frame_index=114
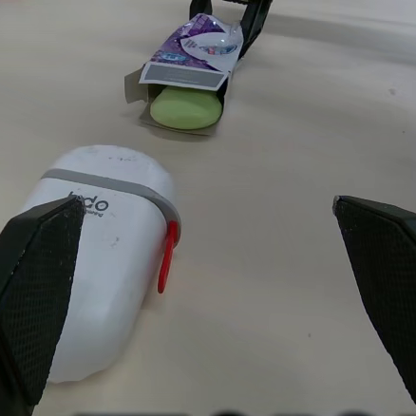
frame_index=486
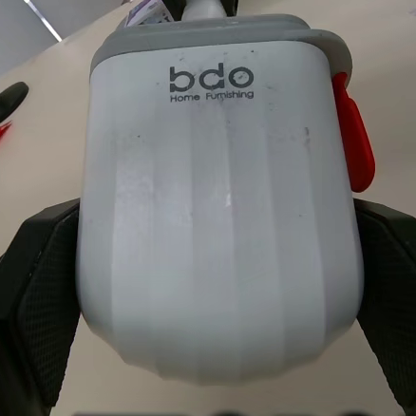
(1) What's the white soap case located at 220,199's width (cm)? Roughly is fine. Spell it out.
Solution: six centimetres
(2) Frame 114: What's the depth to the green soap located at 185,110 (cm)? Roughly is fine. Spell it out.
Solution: twenty-seven centimetres
